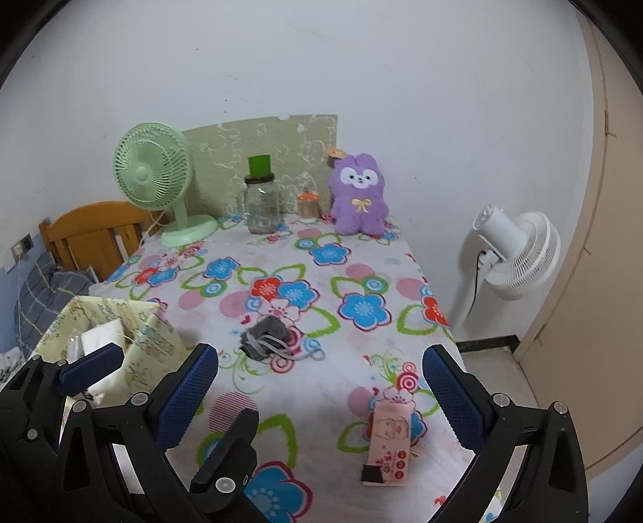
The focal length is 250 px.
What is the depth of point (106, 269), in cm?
77.7
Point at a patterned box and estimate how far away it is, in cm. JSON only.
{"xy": [155, 342], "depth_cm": 21.0}
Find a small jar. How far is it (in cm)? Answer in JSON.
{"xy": [308, 203], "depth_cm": 59.7}
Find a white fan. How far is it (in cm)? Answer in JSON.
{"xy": [519, 250], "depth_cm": 51.2}
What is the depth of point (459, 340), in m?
1.028
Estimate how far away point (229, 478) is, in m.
0.062
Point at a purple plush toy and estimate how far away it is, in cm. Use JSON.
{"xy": [360, 195], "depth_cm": 54.3}
